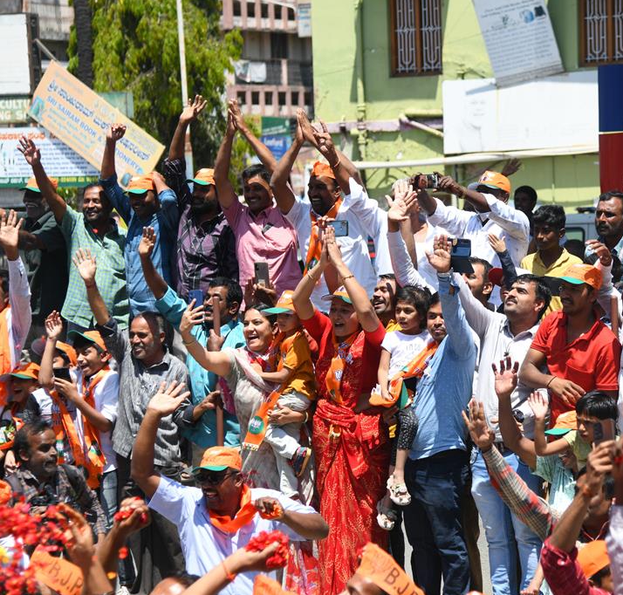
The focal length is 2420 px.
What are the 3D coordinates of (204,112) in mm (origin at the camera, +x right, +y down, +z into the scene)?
(-2214, -3841, 50111)

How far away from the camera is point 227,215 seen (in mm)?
16576

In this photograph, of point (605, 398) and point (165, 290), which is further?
point (165, 290)

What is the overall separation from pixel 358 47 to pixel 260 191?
29177 millimetres

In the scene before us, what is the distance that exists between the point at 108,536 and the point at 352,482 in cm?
372

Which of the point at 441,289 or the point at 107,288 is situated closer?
the point at 441,289

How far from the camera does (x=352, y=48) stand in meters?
45.5

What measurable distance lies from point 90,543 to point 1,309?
688 cm

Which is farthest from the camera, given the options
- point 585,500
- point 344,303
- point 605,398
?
point 344,303

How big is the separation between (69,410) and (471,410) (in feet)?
17.0

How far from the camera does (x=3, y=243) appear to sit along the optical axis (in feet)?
50.2

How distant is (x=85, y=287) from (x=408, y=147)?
29597 mm

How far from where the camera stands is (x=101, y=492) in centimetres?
1496

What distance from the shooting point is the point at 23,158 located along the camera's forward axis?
36.8 metres

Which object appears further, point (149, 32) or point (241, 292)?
point (149, 32)

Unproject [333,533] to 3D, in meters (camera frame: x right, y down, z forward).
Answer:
(0.12, 1.28, 13.16)

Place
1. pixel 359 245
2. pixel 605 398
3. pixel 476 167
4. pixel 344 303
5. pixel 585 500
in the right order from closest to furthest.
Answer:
pixel 585 500 → pixel 605 398 → pixel 344 303 → pixel 359 245 → pixel 476 167

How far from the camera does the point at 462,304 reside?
13.2 m

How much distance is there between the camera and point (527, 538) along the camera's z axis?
12435 millimetres

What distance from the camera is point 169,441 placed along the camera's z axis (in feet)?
46.8

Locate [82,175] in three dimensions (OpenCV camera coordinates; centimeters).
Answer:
(-322, -171, 3405)

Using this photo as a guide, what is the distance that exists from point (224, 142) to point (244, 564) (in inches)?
285

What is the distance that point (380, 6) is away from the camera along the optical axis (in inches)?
1761
